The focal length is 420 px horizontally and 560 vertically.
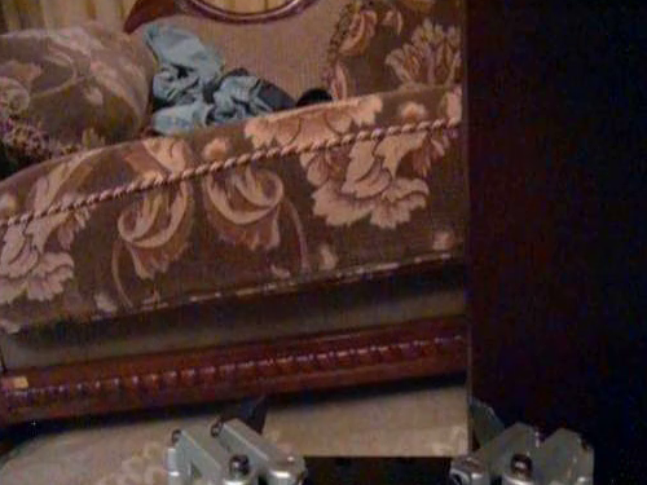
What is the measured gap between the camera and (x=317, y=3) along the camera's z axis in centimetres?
158.4

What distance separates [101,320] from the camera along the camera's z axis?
846mm

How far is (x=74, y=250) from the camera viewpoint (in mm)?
731

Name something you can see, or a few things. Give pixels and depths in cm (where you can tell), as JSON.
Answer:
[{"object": "dark table", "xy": [610, 211]}, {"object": "sofa", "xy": [211, 211], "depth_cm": 70.4}]

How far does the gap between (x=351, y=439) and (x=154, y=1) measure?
1464mm

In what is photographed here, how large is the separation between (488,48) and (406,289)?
1.534 feet

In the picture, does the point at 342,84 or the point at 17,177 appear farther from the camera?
the point at 342,84

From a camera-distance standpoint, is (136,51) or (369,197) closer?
(369,197)

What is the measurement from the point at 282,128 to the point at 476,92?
15.81 inches

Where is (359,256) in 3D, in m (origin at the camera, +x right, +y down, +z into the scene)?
(0.059, 0.018, 0.685)

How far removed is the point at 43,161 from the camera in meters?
0.853

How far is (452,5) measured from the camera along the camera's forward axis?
1.233 metres

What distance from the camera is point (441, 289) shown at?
78.5cm

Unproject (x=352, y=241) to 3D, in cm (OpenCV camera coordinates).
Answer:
(4.8, -0.1, 68.4)

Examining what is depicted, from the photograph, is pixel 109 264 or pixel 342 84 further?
pixel 342 84

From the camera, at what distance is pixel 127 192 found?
0.717 m

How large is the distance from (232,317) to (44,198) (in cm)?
35.4

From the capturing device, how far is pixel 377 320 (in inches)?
31.96
